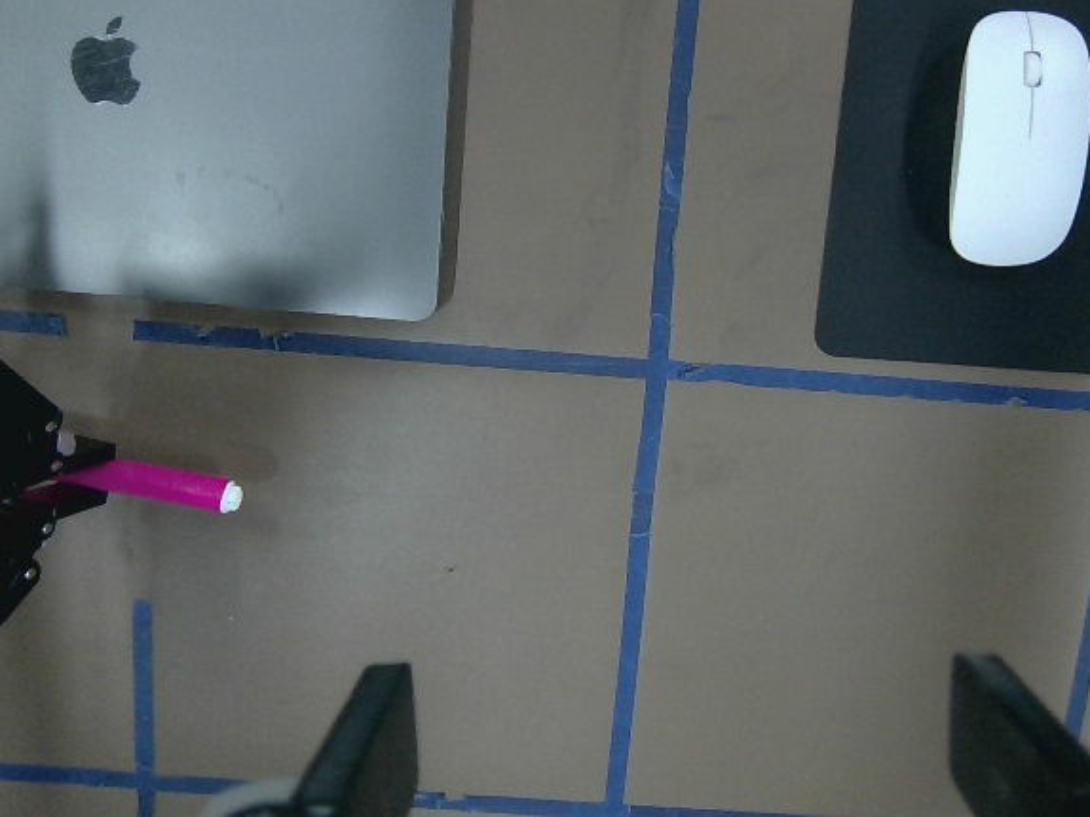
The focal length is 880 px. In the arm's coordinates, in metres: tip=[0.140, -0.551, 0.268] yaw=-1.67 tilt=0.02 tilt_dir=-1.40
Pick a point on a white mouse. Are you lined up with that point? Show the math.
White mouse: pixel (1028, 75)
Spot straight below the gripper: (627, 420)
Offset right in the picture ≈ 0.178 m
Offset up in the picture ≈ 0.153 m
Picture right, in the arm's axes = (cos(yaw), sin(yaw)) = (cos(-1.67), sin(-1.67)) = (-0.099, -0.995)
Picture up, in the arm's axes = (-sin(yaw), cos(yaw)) = (0.995, -0.099)
Move = offset right × picture right + offset up × picture up = 0.178 × (-0.099, -0.995) + 0.153 × (0.995, -0.099) = (0.135, -0.192) m
New position = tip + move = (0.140, -0.551) + (0.135, -0.192) = (0.275, -0.743) m
Distance to move = √(0.135² + (-0.192)²) = 0.235 m
Lined up (within 0.02 m)? 0.235 ≥ 0.02, so no
